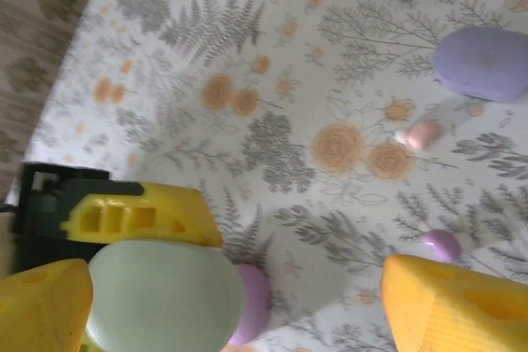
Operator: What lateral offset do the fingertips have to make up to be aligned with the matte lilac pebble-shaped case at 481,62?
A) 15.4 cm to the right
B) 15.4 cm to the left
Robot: A) 15.4 cm to the right
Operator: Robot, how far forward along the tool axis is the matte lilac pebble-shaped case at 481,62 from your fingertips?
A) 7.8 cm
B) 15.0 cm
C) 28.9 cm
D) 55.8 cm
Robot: B) 15.0 cm
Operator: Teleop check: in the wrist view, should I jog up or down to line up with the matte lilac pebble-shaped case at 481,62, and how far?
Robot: 1.9 cm up.
